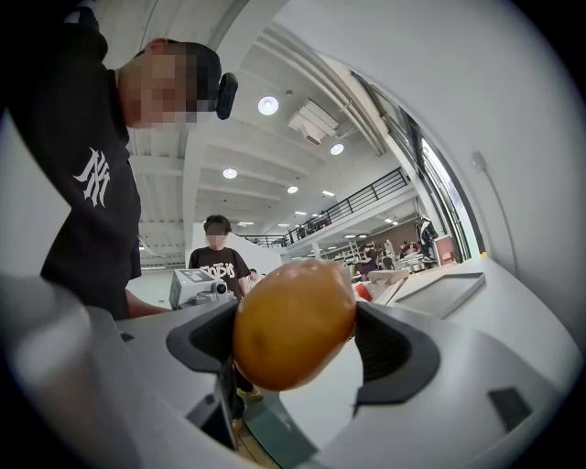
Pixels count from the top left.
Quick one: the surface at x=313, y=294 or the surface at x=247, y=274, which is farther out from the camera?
surface at x=247, y=274
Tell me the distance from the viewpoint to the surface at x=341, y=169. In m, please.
4.88
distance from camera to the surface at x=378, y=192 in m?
4.17
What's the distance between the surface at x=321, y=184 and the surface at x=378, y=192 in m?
2.19
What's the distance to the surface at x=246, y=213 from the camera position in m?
6.52
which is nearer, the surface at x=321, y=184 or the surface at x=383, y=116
surface at x=383, y=116
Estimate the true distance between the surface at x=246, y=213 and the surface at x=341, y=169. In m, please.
4.70
